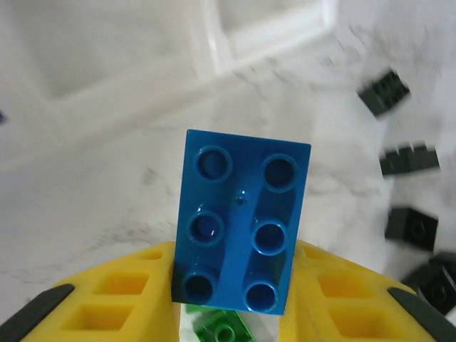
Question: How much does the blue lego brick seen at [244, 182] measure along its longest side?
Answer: 4.7 cm

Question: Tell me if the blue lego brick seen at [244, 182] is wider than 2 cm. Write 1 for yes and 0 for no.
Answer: 1

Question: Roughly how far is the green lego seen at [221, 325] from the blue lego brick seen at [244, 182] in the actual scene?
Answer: 15.8 cm

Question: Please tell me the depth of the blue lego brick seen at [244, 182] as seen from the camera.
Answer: 7.1 cm

